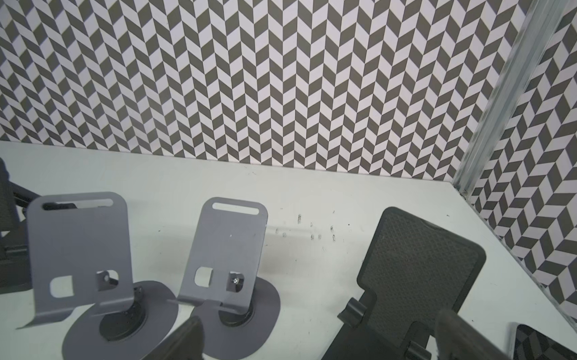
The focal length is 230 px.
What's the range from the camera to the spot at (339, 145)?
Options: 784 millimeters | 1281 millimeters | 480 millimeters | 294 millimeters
480 millimeters

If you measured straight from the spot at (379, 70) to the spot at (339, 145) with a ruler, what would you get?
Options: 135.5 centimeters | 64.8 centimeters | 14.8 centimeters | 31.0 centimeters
14.8 centimeters

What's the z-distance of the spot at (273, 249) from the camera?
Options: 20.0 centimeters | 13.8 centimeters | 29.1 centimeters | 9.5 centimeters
29.1 centimeters

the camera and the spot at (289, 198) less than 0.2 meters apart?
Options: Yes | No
No

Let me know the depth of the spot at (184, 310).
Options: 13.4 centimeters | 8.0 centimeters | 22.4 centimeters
22.4 centimeters

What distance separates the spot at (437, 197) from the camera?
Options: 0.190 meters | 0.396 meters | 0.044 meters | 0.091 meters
0.396 meters

